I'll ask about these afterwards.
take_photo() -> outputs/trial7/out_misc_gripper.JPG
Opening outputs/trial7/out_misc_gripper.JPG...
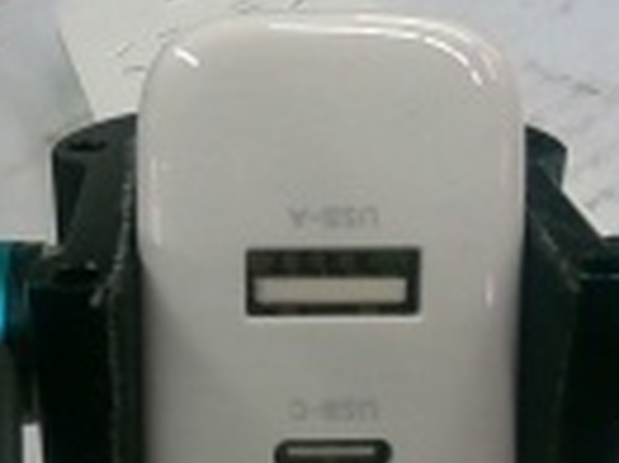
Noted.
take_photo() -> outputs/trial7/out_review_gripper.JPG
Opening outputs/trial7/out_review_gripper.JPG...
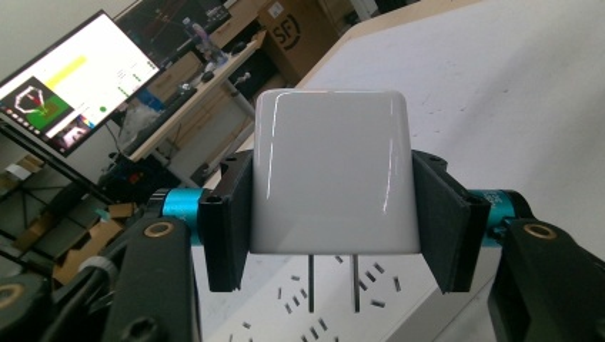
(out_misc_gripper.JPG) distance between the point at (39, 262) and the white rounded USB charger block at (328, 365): 27 mm
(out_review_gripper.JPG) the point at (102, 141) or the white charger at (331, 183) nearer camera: The white charger at (331, 183)
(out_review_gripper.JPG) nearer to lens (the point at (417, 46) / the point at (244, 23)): The point at (417, 46)
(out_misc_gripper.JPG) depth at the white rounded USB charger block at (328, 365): 93 mm
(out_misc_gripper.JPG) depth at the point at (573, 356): 88 mm
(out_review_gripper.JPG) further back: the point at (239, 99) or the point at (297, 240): The point at (239, 99)
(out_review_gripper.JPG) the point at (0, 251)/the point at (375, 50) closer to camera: The point at (375, 50)
